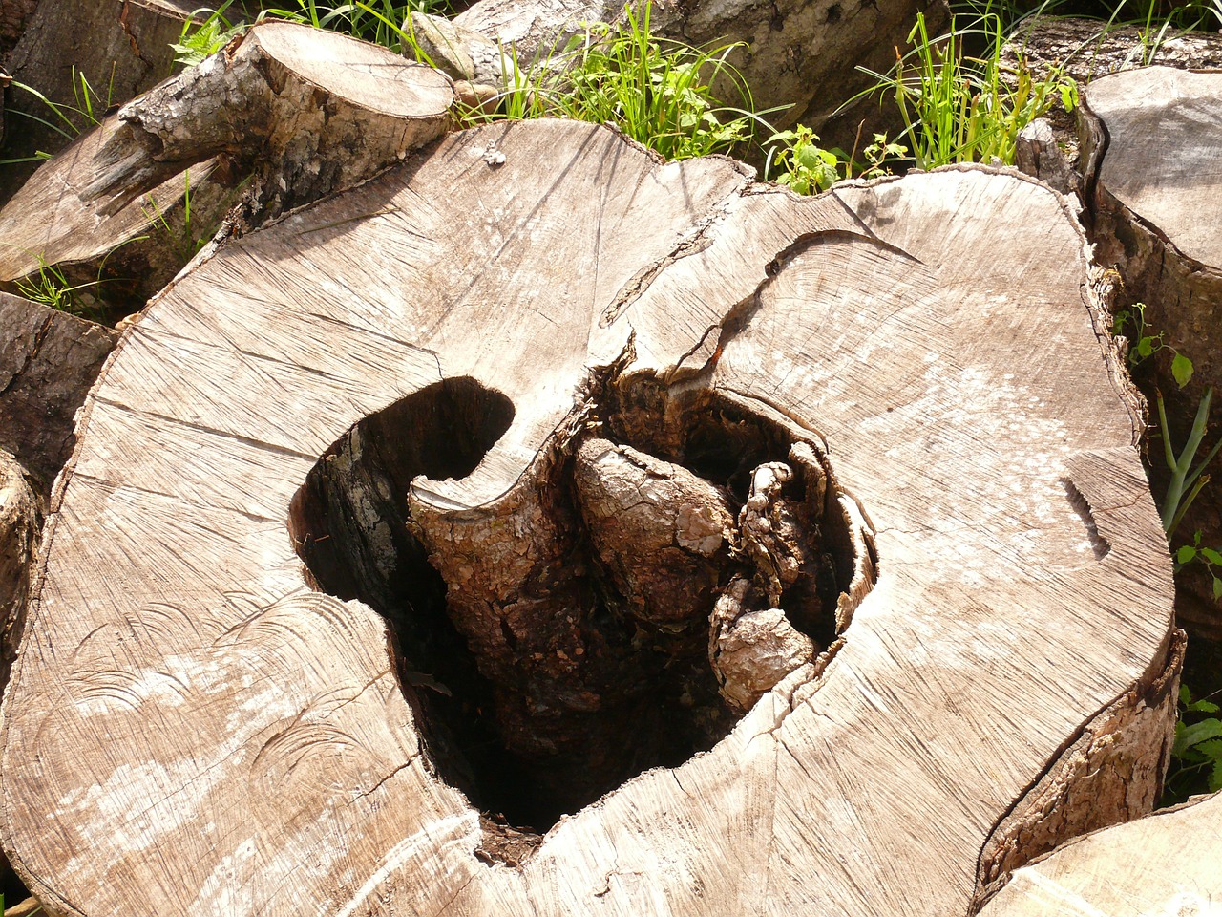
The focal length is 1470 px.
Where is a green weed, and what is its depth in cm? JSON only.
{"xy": [964, 95], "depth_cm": 153.1}
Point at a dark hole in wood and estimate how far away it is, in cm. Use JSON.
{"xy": [631, 651], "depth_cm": 116.4}
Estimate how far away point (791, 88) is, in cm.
166.0
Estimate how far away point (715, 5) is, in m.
1.60
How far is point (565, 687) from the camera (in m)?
1.16
